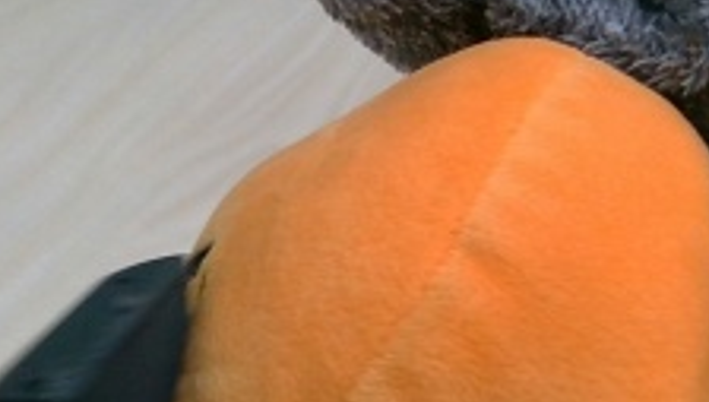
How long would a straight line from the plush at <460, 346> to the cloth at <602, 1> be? ~3.3 inches
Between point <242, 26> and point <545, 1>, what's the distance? ~10.7 inches
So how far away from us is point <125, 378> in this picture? ~2.9 inches
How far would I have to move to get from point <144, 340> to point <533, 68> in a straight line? ~2.4 inches
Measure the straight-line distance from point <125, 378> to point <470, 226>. ~1.6 inches
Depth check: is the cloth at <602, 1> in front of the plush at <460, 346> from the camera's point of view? No
